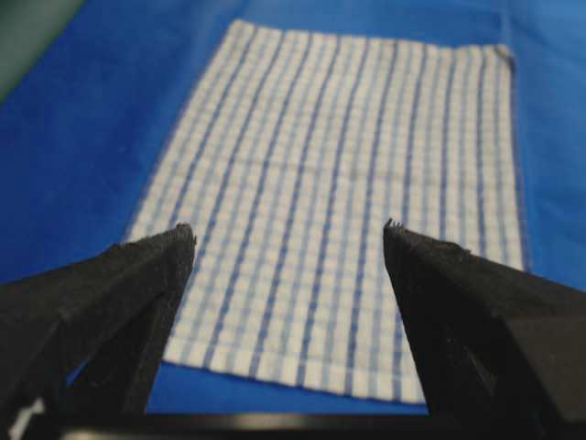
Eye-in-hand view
70 cm: is the towel located at (339,182) farther than that from the camera? No
What distance separates the surface at (482,218) from the camera in cm? Round it. 39
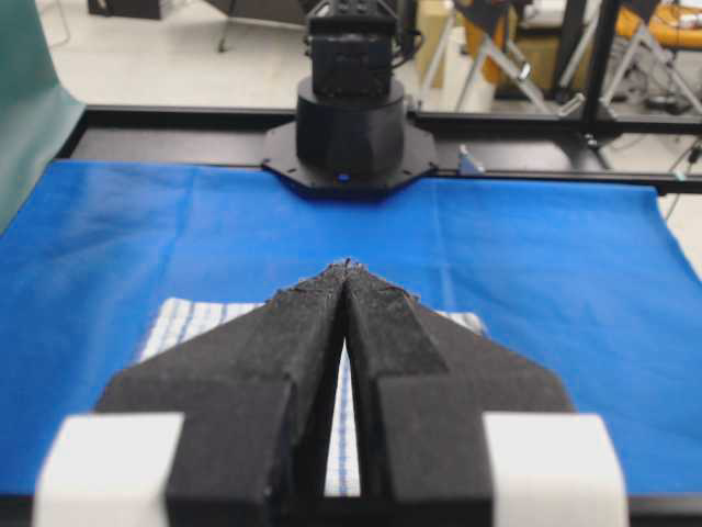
20 cm: is the towel located at (187,321) farther than that from the camera? Yes
What distance separates the surface at (536,190) from the camera in cm? Round it. 78
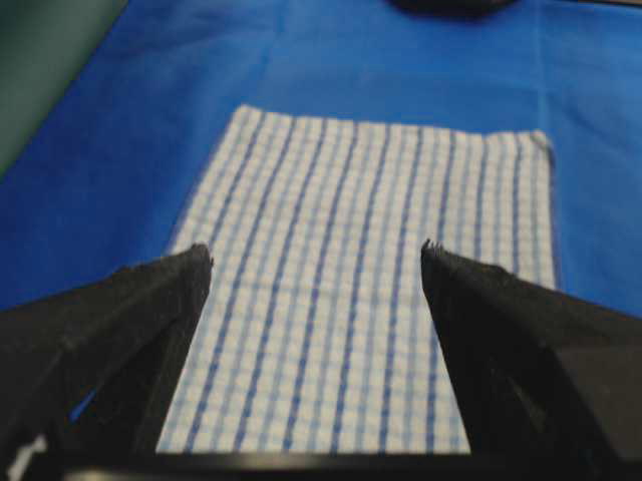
30 cm: is the surface at (329,164) farther than that from the camera? Yes
What distance separates the towel located at (351,301) from the camera in cm? Round it. 41
